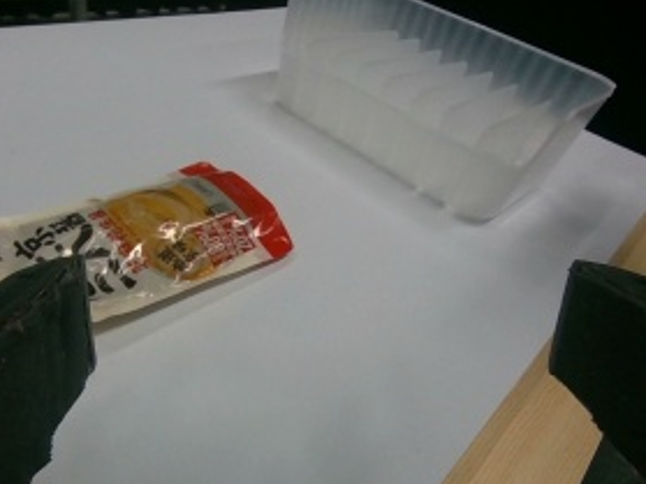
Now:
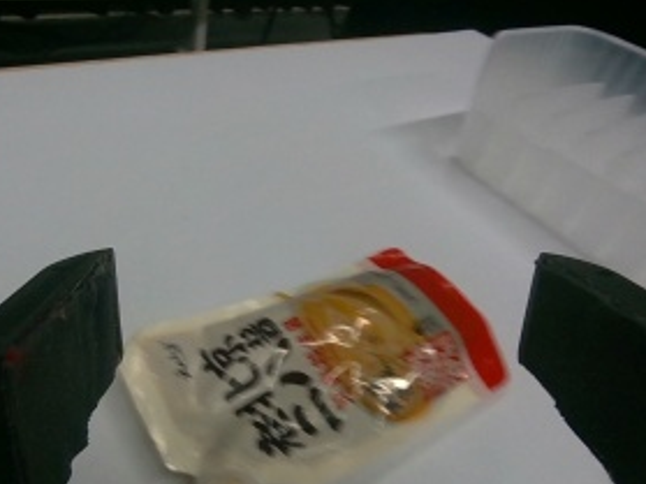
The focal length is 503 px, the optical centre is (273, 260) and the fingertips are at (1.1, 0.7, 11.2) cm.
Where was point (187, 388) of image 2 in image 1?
out of view
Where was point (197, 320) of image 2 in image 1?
[14, 220]
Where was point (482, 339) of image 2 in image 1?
[267, 218]
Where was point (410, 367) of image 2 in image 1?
[199, 239]
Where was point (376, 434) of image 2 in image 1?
[165, 289]
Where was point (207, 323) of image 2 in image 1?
[23, 222]
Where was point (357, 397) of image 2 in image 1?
[151, 263]
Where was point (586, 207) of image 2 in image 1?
[373, 125]
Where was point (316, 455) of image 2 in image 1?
[110, 305]
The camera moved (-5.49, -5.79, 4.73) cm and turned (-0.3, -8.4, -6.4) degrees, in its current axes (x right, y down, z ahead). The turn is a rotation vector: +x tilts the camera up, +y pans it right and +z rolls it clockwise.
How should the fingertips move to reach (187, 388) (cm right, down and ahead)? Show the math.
Same point in image 1: out of view, so can't triangulate
Estimated depth ≈ 18.5 cm
Right of the camera = (x - centre x) · depth / focal length = (187 - 273) · 18.5 / 503 = -3.2 cm
Down from the camera = (y - centre y) · depth / focal length = (388 - 260) · 18.5 / 503 = 4.7 cm
Offset = (right, down, depth) - fingertips = (-3.2, 4.7, 18.5) - (1.1, 0.7, 11.2) = (-4.3, 4.0, 7.3) cm
Would closing now pinch that exact spot? no
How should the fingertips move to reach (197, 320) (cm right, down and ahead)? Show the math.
Same point in image 1: (14, 220)
Lens distortion: small
With the camera's turn undone = (14, 220) rotated by (0.3, 8.4, 6.4) degrees = (107, 197)
Shift in y = 197 - 320 = -123 px
Pixels from centre = 197 - 260 = -63 px
Depth = (focal length · move down - pixels from centre · move ahead) / shift = (503 · (-5.79) - (-63) · 4.73) / (-123) = (-2912.37 - (-297.99)) / (-123) = -2614.38 / (-123) = 21.3 cm
Right of the camera = (x - centre x) · depth / focal length = (197 - 273) · 21.3 / 503 = -3.2 cm
Down from the camera = (y - centre y) · depth / focal length = (320 - 260) · 21.3 / 503 = 2.5 cm
Offset = (right, down, depth) - fingertips = (-3.2, 2.5, 21.3) - (1.1, 0.7, 11.2) = (-4.3, 1.8, 10.1) cm
Would closing now pinch that exact spot? no
